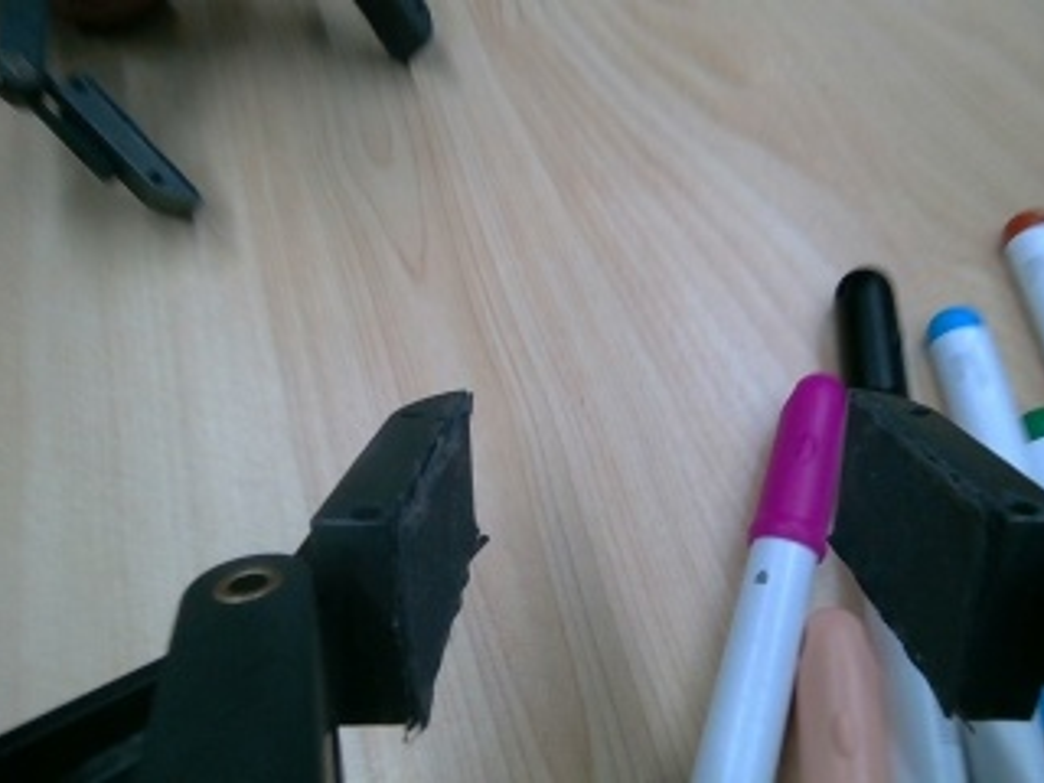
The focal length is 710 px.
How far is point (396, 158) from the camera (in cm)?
22.7
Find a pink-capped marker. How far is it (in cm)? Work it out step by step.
Location: (748, 712)
Edge pixels: (744, 574), (810, 590)
Apparent span = sqrt((810 - 744)^2 + (590 - 574)^2) = 68 px
Physical span ≈ 1.4 cm
Distance = focal length * physical span / apparent span = 710 * 1.4 / 68 = 14.6 cm
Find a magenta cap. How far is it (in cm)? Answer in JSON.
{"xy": [797, 494], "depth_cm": 15.8}
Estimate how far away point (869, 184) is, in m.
0.228
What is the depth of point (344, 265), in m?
0.204
